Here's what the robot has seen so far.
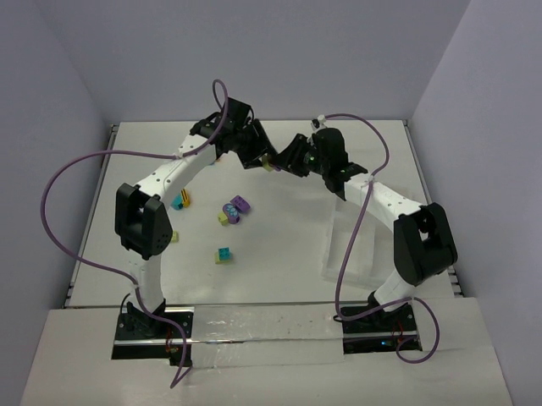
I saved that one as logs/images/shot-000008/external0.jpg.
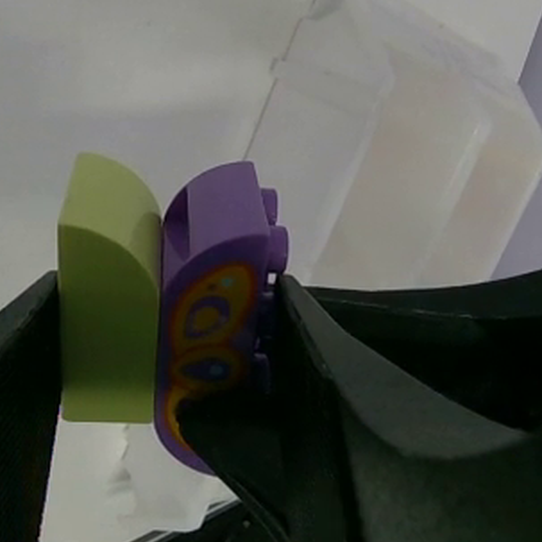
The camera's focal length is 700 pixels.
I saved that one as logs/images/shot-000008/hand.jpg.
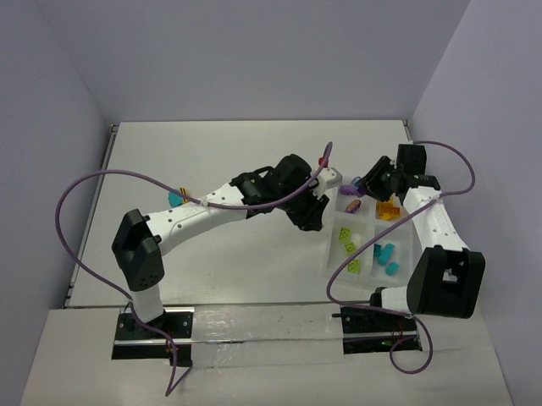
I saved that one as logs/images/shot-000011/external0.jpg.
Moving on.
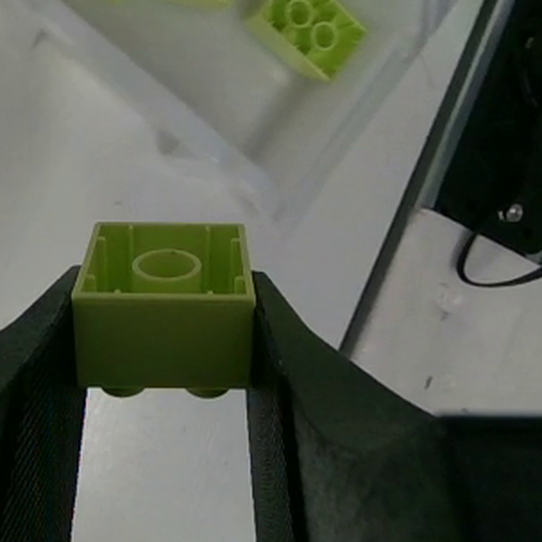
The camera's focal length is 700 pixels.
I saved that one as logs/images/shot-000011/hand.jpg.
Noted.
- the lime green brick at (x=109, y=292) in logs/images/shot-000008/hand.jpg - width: 19 mm
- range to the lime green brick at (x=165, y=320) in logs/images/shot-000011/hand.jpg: 123 mm
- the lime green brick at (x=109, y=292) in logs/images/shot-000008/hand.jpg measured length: 54 mm
